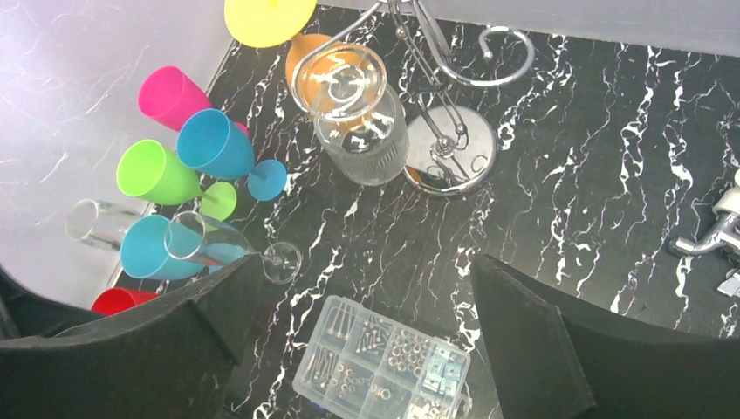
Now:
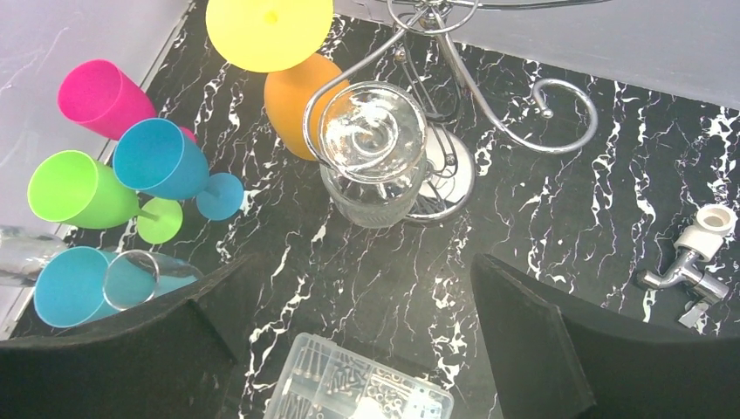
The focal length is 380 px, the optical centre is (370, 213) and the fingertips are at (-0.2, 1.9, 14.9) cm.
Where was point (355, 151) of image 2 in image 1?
[332, 98]
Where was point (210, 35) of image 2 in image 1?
[227, 22]
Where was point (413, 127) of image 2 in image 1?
[377, 74]
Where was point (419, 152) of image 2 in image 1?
[379, 88]
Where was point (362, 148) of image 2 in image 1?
[338, 96]
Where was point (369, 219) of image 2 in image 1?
[360, 166]
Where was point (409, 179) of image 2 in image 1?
[388, 117]
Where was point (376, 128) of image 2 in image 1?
[348, 78]
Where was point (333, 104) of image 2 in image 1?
[315, 63]
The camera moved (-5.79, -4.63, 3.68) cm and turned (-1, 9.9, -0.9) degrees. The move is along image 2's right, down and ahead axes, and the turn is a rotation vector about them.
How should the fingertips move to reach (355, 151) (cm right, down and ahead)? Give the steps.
Match in image 1: (332, 98)
Lens distortion: small
Without the rotation = (332, 98) rotated by (1, -9.9, 0.9) degrees = (265, 86)
Parallax in x = 265 − 355 = -90 px
Pixels from centre = 265 − 370 = -105 px
Depth = (focal length × move right − pixels from centre × move ahead) ÷ parallax = (380 × (-5.79) − (-105) × 3.68) ÷ (-90) = (-2200.2 − (-386.4)) ÷ (-90) = -1813.8 ÷ (-90) = 20.2 cm
Right of the camera = (x − centre x) × depth ÷ focal length = (355 − 370) × 20.2 ÷ 380 = -0.8 cm
Down from the camera = (y − centre y) × depth ÷ focal length = (151 − 213) × 20.2 ÷ 380 = -3.3 cm
Offset = (right, down, depth) − fingertips = (-0.8, -3.3, 20.2) − (-0.2, 1.9, 14.9) = (-0.6, -5.2, 5.3) cm
Would the fingertips close on that exact spot? no
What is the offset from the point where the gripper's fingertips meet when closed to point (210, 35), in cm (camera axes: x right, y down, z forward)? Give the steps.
Match in image 1: (227, 22)
Lens distortion: small
Without the rotation = (227, 22) rotated by (1, -9.9, 0.9) degrees = (148, -6)
Parallax in x = 148 − 210 = -62 px
Pixels from centre = 148 − 370 = -222 px
Depth = (focal length × move right − pixels from centre × move ahead) ÷ parallax = (380 × (-5.79) − (-222) × 3.68) ÷ (-62) = (-2200.2 − (-816.96)) ÷ (-62) = -1383.24 ÷ (-62) = 22.3 cm
Right of the camera ≈ -9.5 cm
Down from the camera ≈ -10.6 cm
Offset = (right, down, depth) − fingertips = (-9.5, -10.6, 22.3) − (-0.2, 1.9, 14.9) = (-9.3, -12.5, 7.4) cm
Would the fingertips close on that exact spot? no
